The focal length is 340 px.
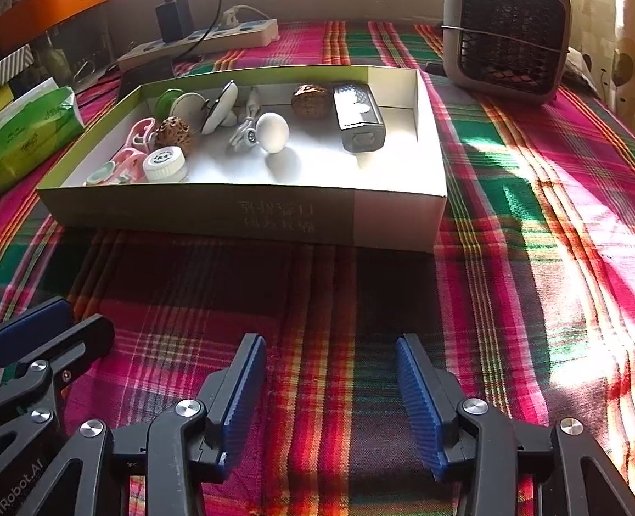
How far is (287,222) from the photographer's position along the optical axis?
5.90 inches

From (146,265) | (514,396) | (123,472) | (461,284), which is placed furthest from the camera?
(146,265)

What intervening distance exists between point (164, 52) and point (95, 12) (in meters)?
0.26

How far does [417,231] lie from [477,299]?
1.60 inches

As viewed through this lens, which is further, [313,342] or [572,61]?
[572,61]

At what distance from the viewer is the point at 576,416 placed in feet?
0.32

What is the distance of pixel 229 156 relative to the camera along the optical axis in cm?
21.4

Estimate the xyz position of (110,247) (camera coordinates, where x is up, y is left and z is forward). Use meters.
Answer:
(0.006, 0.123, 0.173)

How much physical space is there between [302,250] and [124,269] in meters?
0.10

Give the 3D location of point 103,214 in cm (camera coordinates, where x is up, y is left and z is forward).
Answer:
(2.5, 12.4, 16.7)

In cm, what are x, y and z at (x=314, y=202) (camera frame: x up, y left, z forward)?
(2.3, 0.1, 13.8)

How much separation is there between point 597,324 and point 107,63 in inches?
31.06

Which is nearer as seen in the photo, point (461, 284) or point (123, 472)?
point (123, 472)

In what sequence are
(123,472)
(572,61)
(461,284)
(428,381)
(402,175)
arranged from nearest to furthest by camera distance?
(123,472) → (428,381) → (461,284) → (402,175) → (572,61)

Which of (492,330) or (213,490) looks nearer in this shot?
(213,490)

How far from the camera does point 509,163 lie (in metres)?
0.20

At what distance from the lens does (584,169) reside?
19.2cm

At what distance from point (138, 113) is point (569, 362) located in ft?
1.16

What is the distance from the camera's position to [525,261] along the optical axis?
0.15 meters

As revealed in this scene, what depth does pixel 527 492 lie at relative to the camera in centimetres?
8.3

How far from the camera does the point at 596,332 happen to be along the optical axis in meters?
0.12

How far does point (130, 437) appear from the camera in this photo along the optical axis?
6.7cm

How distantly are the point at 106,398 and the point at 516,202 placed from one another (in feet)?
0.77
